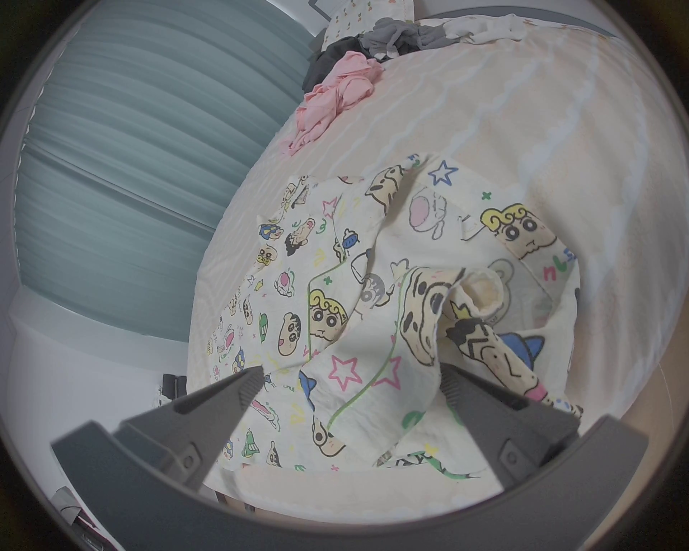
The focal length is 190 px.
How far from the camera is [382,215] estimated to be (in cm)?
15.0

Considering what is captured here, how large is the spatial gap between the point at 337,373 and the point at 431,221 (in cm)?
13.4

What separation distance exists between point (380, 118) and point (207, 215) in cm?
154.3

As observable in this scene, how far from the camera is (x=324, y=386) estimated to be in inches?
4.57

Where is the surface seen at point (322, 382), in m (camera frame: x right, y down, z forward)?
(-0.015, 0.074, 0.118)

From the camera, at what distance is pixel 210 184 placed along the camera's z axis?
1.116 m

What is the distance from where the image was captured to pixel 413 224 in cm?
14.8

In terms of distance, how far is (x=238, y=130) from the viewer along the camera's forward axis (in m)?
0.980

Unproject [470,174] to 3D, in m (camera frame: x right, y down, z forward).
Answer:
(0.099, -0.079, 0.116)

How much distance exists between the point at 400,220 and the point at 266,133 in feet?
4.881

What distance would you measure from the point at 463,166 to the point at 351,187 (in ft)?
0.358

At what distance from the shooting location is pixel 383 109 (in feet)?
0.773

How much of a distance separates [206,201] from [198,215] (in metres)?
0.132

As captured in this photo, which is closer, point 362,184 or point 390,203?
point 390,203

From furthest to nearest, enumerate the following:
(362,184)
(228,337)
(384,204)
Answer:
1. (228,337)
2. (362,184)
3. (384,204)

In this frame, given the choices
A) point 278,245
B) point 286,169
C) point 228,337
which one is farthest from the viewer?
point 286,169

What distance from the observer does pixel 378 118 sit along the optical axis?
0.774 ft

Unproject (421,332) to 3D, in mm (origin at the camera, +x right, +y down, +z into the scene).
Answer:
(39, 28, 86)

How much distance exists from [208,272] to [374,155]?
37.62 inches

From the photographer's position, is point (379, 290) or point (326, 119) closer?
point (379, 290)

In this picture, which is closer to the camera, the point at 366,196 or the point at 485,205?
the point at 485,205

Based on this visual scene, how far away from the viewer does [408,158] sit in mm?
143

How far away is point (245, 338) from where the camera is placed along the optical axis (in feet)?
0.960
